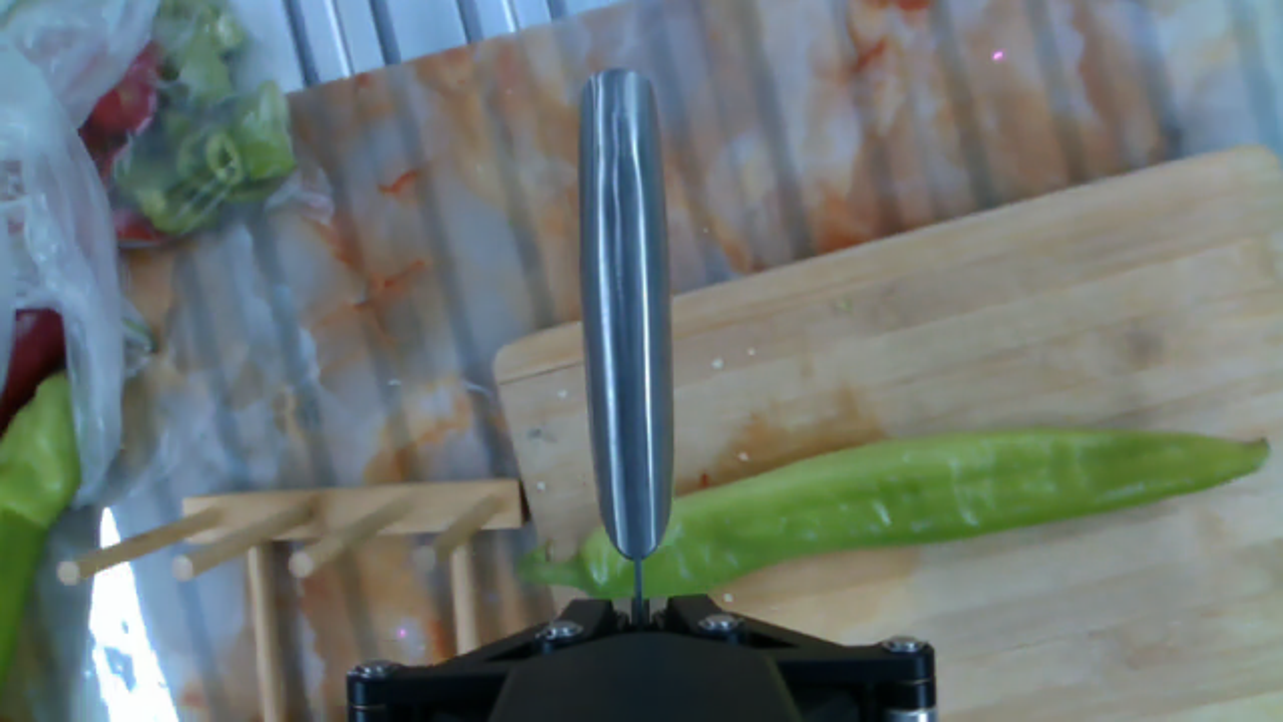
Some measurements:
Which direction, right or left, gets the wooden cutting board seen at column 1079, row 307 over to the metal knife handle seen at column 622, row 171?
left
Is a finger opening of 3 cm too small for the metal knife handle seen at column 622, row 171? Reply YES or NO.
NO
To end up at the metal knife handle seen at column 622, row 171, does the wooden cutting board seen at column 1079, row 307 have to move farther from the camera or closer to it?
closer
